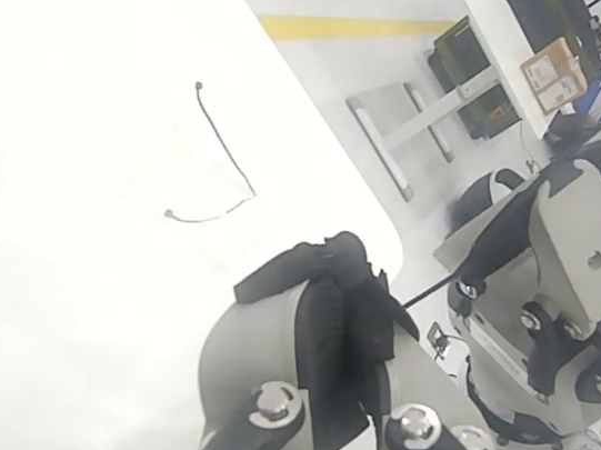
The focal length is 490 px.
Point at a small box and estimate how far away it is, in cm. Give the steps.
Pixel: (554, 75)
Edge pixels: (540, 51), (570, 101)
Size in pixels = √((570 - 540)² + (101 - 51)²) = 58 px
True size ≈ 23.3 cm
Distance = focal length × true size / size in pixels = 490 × 23.3 / 58 = 196.8 cm
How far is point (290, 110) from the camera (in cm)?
51.6
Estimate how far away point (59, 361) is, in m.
0.259
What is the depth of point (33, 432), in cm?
23.8
